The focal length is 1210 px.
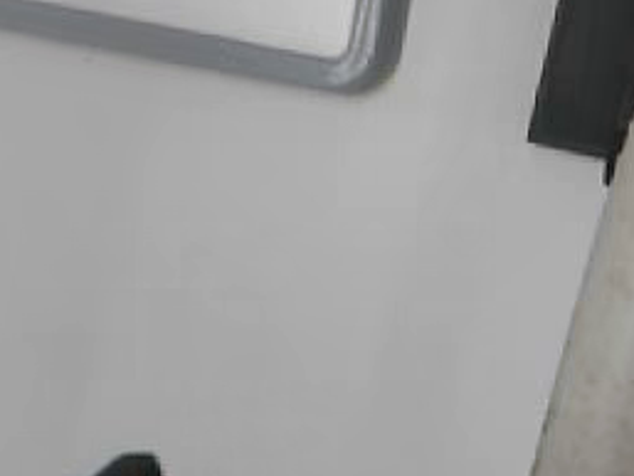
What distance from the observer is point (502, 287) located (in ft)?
0.964

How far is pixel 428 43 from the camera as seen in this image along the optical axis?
0.296 metres

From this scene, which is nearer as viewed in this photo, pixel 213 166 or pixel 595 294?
pixel 595 294

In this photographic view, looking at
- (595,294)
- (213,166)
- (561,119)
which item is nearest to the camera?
(595,294)

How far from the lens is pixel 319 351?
310 millimetres

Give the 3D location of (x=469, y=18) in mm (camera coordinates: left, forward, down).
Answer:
(-37, 293, -53)

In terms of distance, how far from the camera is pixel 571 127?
0.282 metres

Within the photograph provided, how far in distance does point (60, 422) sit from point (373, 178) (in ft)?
0.357

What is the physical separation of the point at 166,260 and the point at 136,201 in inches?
0.67

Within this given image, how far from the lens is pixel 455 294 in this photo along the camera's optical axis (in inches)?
11.73

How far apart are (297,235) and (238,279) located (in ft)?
0.065

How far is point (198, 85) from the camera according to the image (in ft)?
1.035

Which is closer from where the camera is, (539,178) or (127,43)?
(539,178)

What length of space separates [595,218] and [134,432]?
13.4 centimetres

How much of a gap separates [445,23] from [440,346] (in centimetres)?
7.9

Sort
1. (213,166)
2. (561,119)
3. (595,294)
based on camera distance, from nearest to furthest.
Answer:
(595,294) → (561,119) → (213,166)

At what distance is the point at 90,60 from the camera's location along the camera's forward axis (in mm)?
324

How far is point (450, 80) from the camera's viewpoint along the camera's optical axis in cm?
29.5

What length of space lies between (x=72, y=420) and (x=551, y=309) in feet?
0.433

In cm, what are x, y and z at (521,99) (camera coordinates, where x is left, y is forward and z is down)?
(-4.9, 29.0, -3.3)

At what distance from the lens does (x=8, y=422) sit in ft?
1.116

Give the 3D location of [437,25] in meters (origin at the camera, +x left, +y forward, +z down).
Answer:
(-0.029, 0.295, -0.051)
